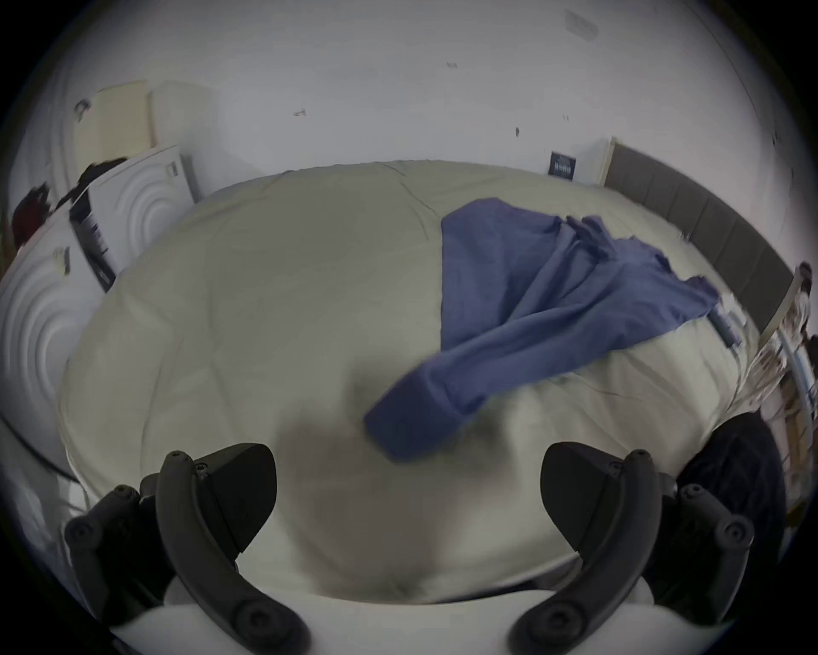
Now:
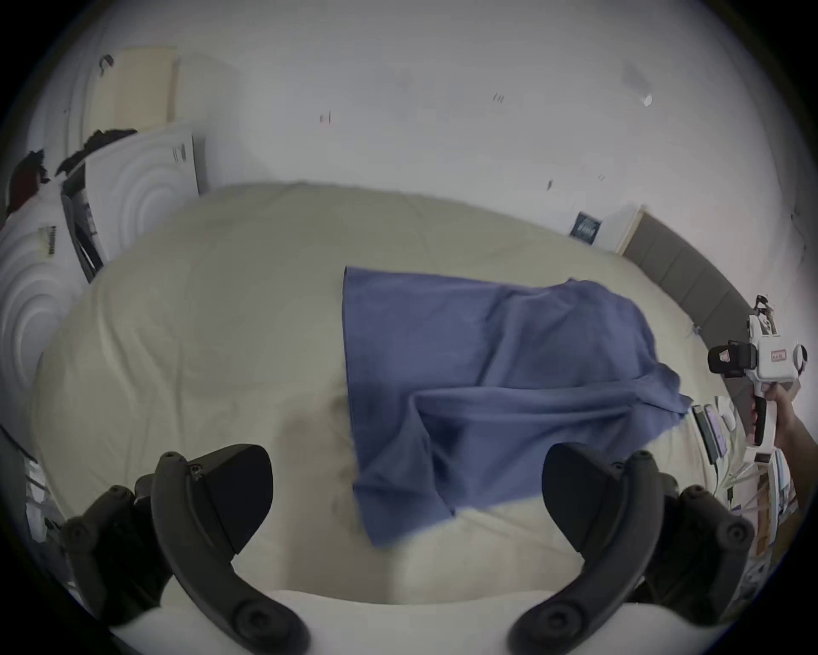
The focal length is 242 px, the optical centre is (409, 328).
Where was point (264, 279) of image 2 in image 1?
[272, 233]
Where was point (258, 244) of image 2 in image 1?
[260, 217]
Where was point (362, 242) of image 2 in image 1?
[357, 194]
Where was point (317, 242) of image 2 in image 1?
[315, 203]
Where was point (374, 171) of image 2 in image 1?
[354, 145]
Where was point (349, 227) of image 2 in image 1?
[342, 189]
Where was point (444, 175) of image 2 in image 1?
[421, 135]
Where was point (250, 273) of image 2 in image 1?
[258, 234]
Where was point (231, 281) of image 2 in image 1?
[241, 243]
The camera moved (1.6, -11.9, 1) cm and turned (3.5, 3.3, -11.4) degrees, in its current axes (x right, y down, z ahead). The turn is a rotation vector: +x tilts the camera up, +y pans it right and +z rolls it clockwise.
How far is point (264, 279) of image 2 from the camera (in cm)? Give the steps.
Match in image 1: (272, 233)
Lens distortion: too large to triangulate
Depth ≈ 38.3 cm
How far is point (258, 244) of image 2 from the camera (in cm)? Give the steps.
Match in image 1: (260, 217)
Lens distortion: too large to triangulate
Depth ≈ 47.9 cm
